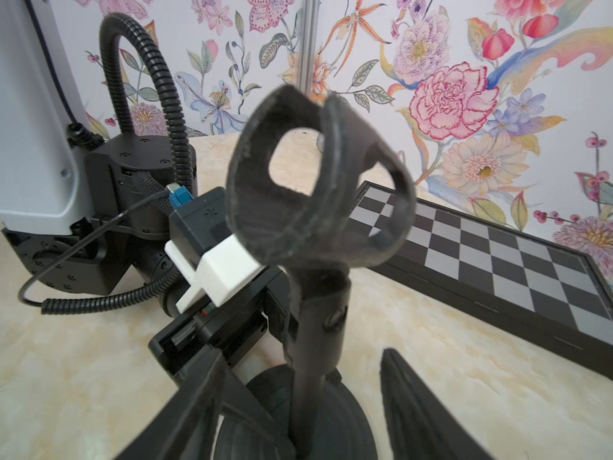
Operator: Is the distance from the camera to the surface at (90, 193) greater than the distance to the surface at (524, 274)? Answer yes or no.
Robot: no
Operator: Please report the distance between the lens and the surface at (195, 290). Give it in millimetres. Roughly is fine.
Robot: 145 mm
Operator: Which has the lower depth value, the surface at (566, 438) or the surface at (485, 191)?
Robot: the surface at (566, 438)
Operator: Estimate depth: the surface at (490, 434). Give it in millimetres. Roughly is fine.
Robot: 218 mm
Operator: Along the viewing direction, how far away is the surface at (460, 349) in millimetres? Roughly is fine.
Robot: 272 mm
